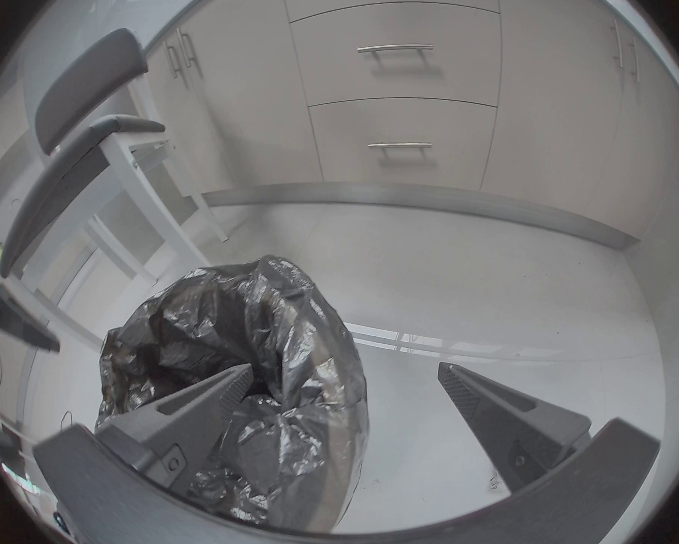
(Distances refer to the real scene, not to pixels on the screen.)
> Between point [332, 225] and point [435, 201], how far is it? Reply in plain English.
Roughly 13.3 inches.
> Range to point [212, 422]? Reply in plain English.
The camera is 2.1 inches from point [212, 422].
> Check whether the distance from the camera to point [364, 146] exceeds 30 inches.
no
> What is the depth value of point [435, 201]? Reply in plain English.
Somewhere near 22.1 inches.
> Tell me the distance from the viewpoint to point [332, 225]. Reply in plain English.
23.8 inches from the camera.
